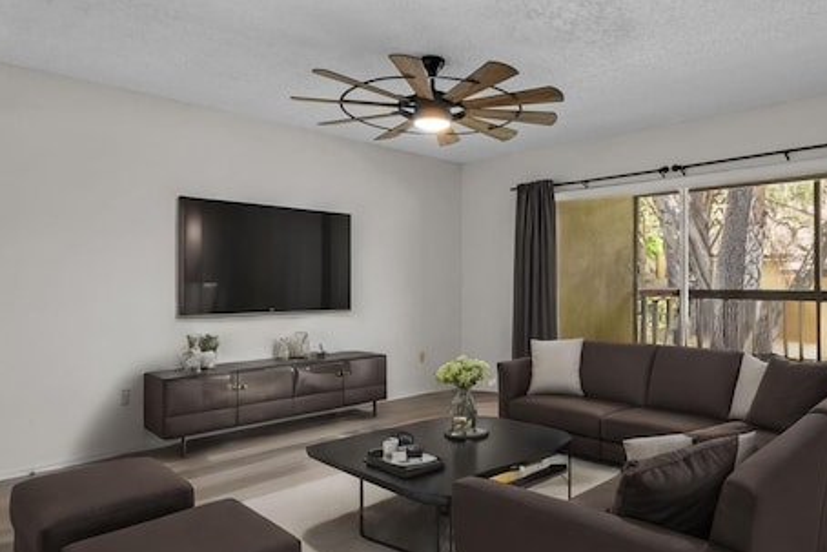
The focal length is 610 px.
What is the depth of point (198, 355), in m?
4.62
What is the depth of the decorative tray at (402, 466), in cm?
285.7
